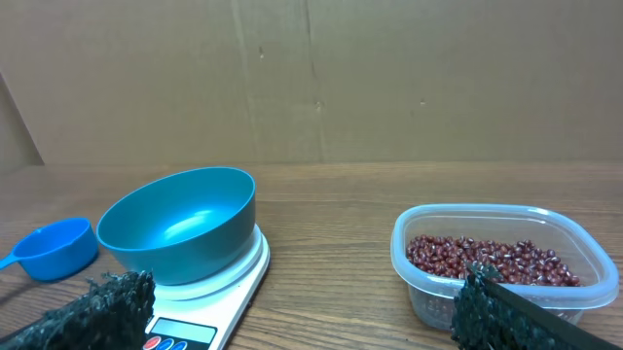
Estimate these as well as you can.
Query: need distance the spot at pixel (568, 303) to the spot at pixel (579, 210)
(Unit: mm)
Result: Just about 264 millimeters.
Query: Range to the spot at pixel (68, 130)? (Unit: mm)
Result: 806 millimeters.
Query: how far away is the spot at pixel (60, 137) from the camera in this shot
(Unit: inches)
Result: That's 32.5 inches.
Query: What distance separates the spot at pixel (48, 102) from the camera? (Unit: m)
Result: 0.783 meters or so.
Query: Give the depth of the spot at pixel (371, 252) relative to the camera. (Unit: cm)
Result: It's roughly 38.5 centimeters from the lens.
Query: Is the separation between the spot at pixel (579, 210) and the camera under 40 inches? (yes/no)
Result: Yes.
